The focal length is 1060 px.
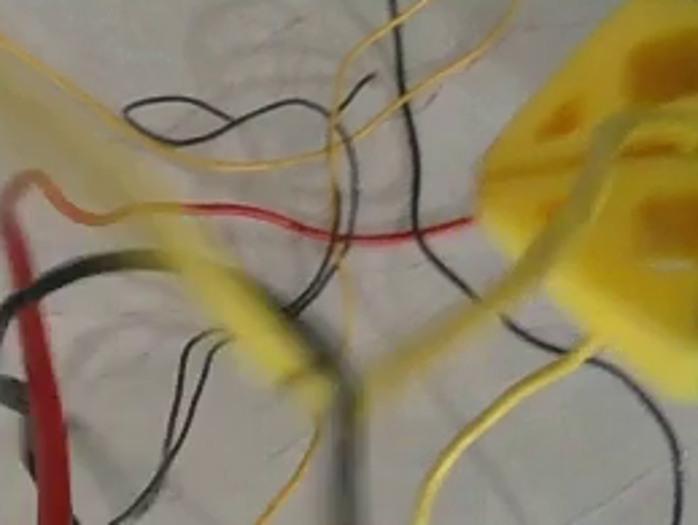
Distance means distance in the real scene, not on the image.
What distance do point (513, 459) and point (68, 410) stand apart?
0.14 meters

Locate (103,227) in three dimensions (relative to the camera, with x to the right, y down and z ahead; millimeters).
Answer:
(-75, -11, 318)

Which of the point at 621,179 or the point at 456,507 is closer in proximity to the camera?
the point at 621,179

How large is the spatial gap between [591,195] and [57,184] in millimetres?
215

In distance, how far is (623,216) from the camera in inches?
5.37

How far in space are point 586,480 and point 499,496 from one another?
3.1 cm

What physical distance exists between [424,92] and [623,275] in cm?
24.5

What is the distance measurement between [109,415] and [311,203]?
0.10 meters

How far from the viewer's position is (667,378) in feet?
0.46

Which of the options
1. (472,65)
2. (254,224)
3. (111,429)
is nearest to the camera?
(111,429)

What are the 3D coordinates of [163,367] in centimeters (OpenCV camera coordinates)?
(-5.6, 3.2, 31.7)

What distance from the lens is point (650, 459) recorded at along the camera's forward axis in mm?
374

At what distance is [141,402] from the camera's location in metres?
0.31

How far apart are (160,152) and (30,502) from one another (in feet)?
0.37

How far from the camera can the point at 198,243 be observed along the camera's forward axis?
1.074ft

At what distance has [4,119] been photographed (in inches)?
12.32

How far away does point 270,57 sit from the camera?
352 millimetres

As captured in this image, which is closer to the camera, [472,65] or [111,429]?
[111,429]

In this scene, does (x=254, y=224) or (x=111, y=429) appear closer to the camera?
(x=111, y=429)

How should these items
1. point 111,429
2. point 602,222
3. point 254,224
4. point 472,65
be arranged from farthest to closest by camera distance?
point 472,65 → point 254,224 → point 111,429 → point 602,222

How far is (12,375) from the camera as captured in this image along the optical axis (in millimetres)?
298

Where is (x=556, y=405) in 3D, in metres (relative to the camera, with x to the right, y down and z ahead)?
(0.066, 0.046, 0.364)

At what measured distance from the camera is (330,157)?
0.35 m
